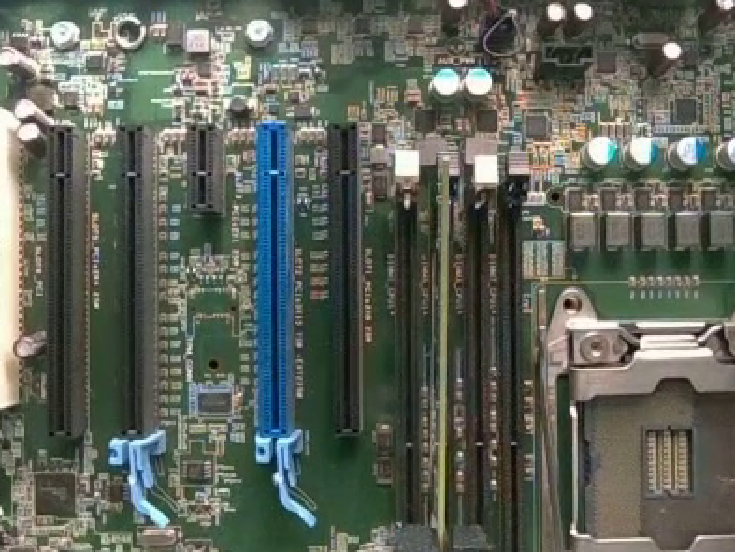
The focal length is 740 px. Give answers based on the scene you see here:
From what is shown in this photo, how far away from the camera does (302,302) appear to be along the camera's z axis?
0.729 ft

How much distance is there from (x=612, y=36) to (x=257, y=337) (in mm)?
140

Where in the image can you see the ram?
(442,378)

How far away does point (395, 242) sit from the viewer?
0.724 feet

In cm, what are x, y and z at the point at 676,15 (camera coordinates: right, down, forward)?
(9.5, -8.0, 22.0)

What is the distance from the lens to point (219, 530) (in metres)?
0.221

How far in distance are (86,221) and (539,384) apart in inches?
5.65

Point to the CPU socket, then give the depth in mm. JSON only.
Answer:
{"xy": [668, 451], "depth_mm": 215}

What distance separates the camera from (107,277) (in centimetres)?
22.4

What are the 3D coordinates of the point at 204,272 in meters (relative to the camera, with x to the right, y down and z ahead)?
(-0.048, -0.001, 0.223)

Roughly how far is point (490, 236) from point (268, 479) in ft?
0.322

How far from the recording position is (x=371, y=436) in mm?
221

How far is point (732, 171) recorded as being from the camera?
21.9 cm

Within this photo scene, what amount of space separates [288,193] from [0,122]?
8.5cm

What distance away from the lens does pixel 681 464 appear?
0.216 meters

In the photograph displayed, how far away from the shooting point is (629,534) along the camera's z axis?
0.215 meters
